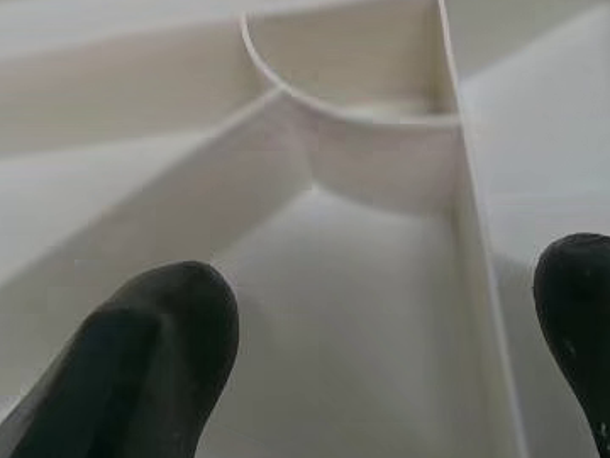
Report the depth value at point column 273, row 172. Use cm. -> About 12.8 centimetres
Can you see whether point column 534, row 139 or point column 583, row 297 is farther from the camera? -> Point column 534, row 139
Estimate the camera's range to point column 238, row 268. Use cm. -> About 13.0 centimetres
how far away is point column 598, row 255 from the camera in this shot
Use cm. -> About 9.0 centimetres
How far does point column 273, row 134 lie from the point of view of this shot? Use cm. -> About 12.5 centimetres
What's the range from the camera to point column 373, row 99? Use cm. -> About 13.1 centimetres
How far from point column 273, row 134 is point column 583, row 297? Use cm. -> About 6.1 centimetres
